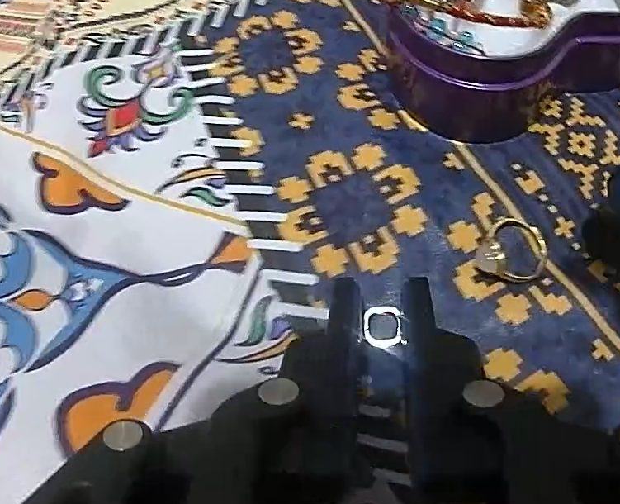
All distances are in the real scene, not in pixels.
measured distance point [244, 32] to point [21, 209] - 10.5 centimeters
line length point [579, 482] to point [306, 33] - 17.0 centimeters
point [29, 162] distance to camera - 15.6 centimeters
depth reading for point [362, 431] - 11.0 centimeters
point [579, 482] distance from viewpoint - 6.1 centimeters
depth reading for point [244, 32] - 18.0 centimeters
